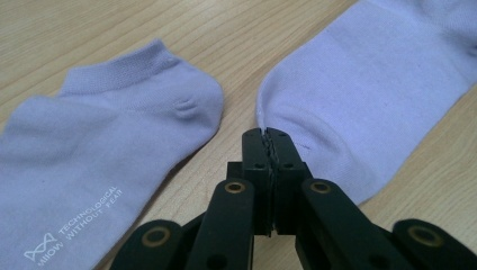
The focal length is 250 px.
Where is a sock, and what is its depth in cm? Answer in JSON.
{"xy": [95, 142], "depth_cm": 12.9}
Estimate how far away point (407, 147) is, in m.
0.127
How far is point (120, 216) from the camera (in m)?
0.118
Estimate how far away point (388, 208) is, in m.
0.122
